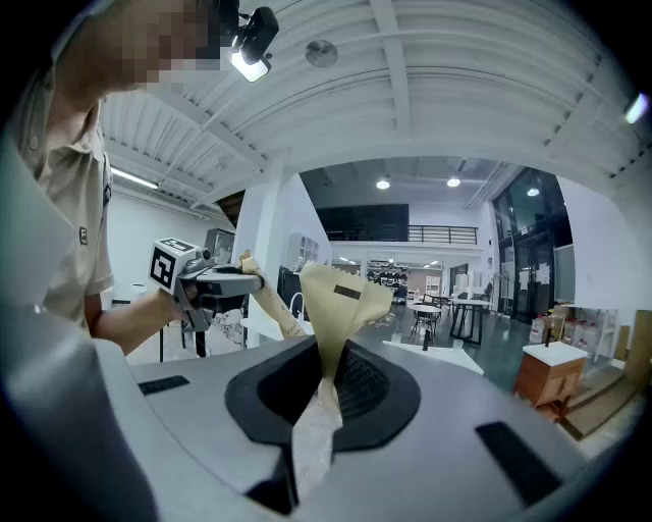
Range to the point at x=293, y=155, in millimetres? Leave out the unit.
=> 1770
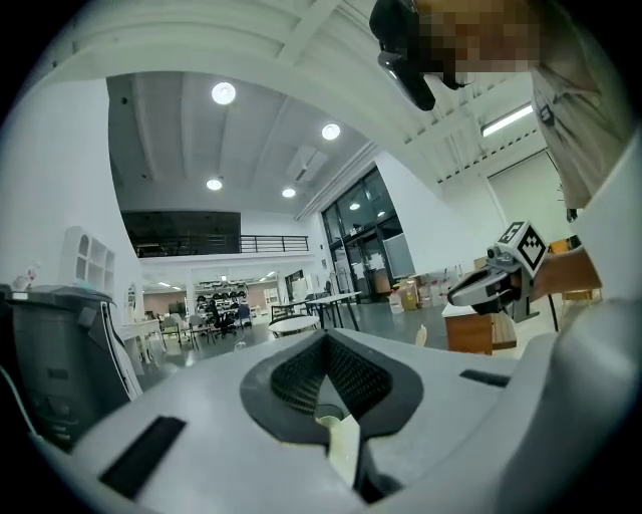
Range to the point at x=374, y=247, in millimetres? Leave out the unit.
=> 5201
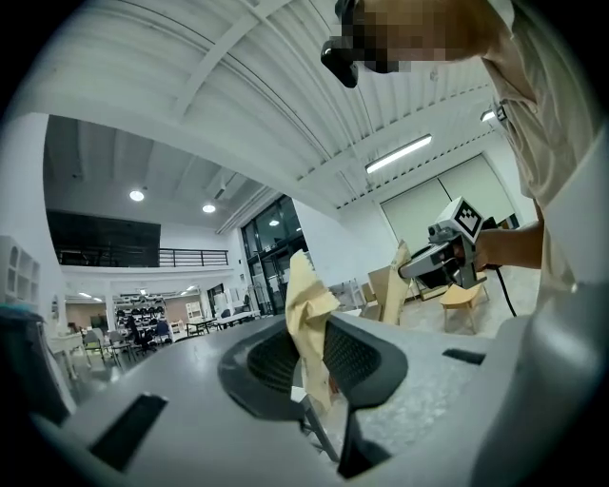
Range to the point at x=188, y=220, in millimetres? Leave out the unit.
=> 5854
